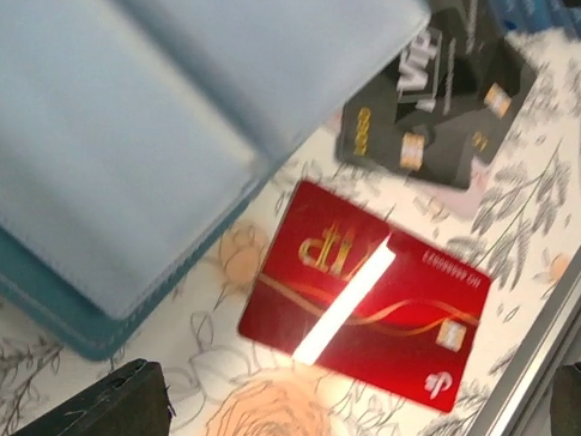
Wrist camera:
If the red credit card at [365, 303] tows the wallet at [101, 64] behind it, which way is the pair heading in the image, right or left?
[a] right
[b] left
[a]
Counting sideways only, which of the red credit card at [365, 303] or the wallet sits farther from the right side of the frame?
[a] the wallet
[b] the red credit card
[a]
If you convert top-origin pixel y to y-up coordinates using y' = height - y, which has the smaller y', the red credit card at [365, 303] or the wallet?
[a] the red credit card
[b] the wallet
[a]
If the photo is trimmed a little at a time from the bottom, which of the wallet or the red credit card at [365, 303] gets cut off first?
[a] the wallet
[b] the red credit card
[b]
